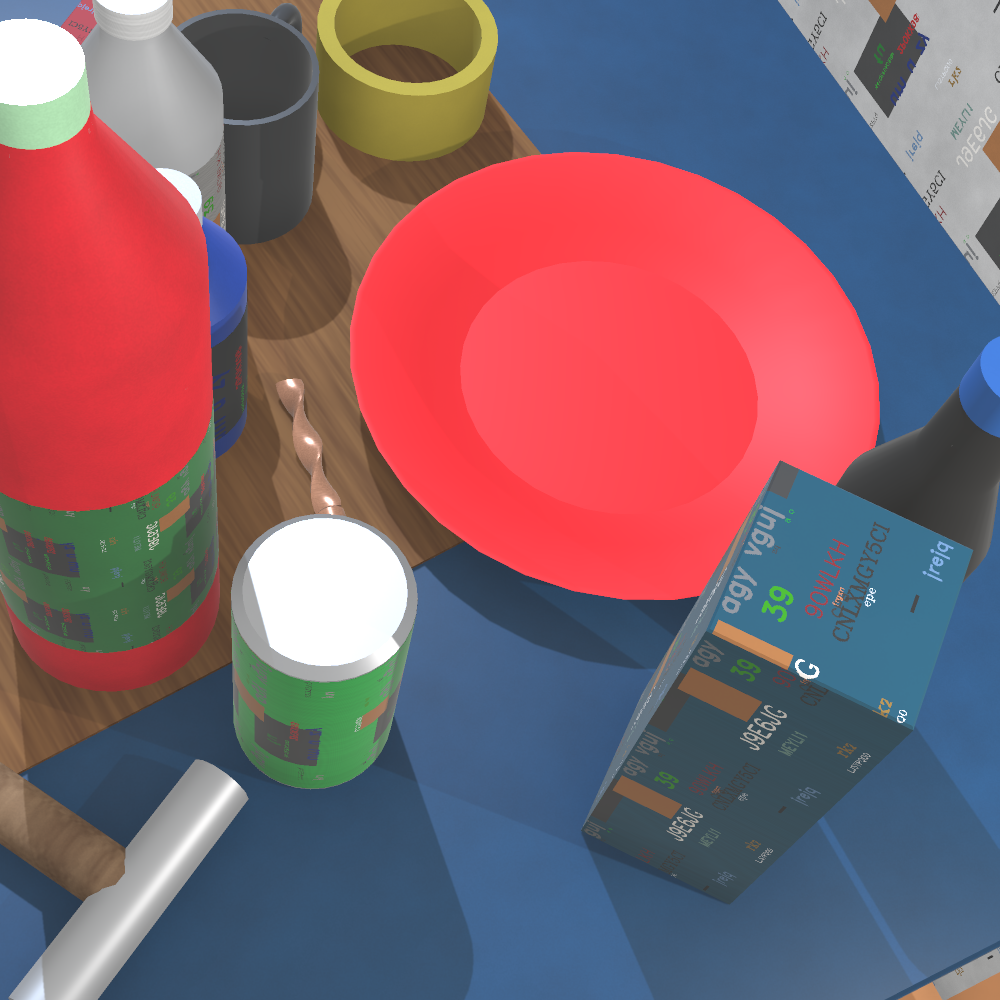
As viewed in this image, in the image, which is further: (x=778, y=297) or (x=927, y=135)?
(x=927, y=135)

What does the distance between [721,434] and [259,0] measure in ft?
1.177

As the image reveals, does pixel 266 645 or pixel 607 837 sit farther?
pixel 607 837

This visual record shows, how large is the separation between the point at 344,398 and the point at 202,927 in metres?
0.253

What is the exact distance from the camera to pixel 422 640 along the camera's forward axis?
0.663 metres

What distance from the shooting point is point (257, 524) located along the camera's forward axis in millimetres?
677

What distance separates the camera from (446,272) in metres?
0.747

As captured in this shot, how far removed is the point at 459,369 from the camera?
0.729 metres

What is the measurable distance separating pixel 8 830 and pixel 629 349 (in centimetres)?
36.6

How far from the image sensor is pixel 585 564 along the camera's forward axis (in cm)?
67.0

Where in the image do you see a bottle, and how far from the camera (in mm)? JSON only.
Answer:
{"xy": [99, 386], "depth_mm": 438}

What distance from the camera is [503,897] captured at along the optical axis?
2.008 ft

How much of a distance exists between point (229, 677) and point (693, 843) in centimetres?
20.6

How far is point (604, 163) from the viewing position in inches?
30.78

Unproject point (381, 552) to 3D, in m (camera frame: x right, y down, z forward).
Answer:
(-0.043, 0.019, 0.544)

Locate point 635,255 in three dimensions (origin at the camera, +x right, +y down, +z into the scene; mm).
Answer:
(70, -126, 778)

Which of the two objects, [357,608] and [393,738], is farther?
[393,738]

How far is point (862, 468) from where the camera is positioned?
21.98 inches
